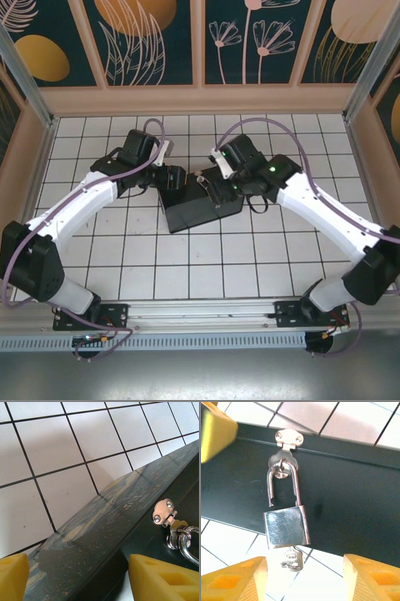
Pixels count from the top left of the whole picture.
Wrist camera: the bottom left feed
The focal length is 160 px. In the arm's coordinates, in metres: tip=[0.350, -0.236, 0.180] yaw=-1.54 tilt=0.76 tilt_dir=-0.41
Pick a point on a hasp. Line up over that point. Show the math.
Hasp: at (163, 513)
Where the gripper would land: (36, 547)
Error right in the image ≈ 0.058 m
Error up in the image ≈ 0.029 m
Image right, in the arm's axes = (cos(yaw), sin(yaw)) = (cos(-1.54), sin(-1.54)) = (0.031, -1.000)
Image up, in the arm's axes = (-sin(yaw), cos(yaw)) = (1.000, 0.031)
Move = error right × image right + error up × image up = 0.058 × (0.031, -1.000) + 0.029 × (1.000, 0.031) = (0.031, -0.057) m
New position = tip + move = (0.350, -0.236) + (0.031, -0.057) = (0.381, -0.293) m
Distance to move = √(0.031² + (-0.057)²) = 0.065 m
Lined up before the move (within 0.02 m)? 0.065 ≥ 0.02, so no
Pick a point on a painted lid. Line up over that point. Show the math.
Painted lid: at (109, 522)
Where the gripper would land: (36, 547)
Error right in the image ≈ 0.039 m
Error up in the image ≈ 0.026 m
Image right, in the arm's axes = (cos(yaw), sin(yaw)) = (cos(-1.54), sin(-1.54)) = (0.031, -1.000)
Image up, in the arm's axes = (-sin(yaw), cos(yaw)) = (1.000, 0.031)
Move = error right × image right + error up × image up = 0.039 × (0.031, -1.000) + 0.026 × (1.000, 0.031) = (0.027, -0.038) m
New position = tip + move = (0.350, -0.236) + (0.027, -0.038) = (0.377, -0.274) m
Distance to move = √(0.027² + (-0.038)²) = 0.047 m
Lined up before the move (within 0.02 m)? 0.047 ≥ 0.02, so no
